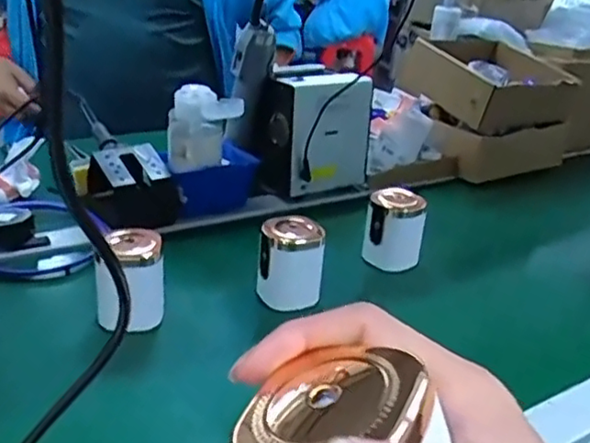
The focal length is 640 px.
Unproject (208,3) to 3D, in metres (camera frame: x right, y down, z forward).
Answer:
(-0.158, -0.400, 1.172)

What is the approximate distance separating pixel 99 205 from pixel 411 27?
2.612ft

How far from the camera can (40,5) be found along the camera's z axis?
1.180 metres

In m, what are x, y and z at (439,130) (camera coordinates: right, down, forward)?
(0.209, -0.131, 0.922)

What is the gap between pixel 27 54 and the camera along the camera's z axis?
3.981 ft

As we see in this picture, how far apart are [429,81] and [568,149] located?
27.6cm

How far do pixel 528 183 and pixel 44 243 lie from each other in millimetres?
733

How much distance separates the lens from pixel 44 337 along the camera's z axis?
63.1 centimetres

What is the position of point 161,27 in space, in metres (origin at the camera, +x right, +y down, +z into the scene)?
(-0.250, -0.361, 1.193)

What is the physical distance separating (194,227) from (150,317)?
0.192 meters

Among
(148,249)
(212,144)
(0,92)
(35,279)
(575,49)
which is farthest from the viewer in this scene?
(0,92)

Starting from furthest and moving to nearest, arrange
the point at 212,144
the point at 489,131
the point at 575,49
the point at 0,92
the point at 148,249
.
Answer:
the point at 0,92, the point at 575,49, the point at 489,131, the point at 212,144, the point at 148,249

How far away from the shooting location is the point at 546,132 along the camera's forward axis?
3.207 feet

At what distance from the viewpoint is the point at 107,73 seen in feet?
4.056

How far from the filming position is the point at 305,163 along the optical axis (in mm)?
773

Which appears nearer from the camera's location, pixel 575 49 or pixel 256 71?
pixel 256 71

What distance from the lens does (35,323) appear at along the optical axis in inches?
24.78

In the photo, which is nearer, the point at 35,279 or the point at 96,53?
the point at 35,279

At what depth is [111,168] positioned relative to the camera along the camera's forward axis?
2.264 ft

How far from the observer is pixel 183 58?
1.220 m

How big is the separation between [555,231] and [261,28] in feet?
2.018

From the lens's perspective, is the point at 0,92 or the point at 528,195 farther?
the point at 0,92

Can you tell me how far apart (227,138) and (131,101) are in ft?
1.727
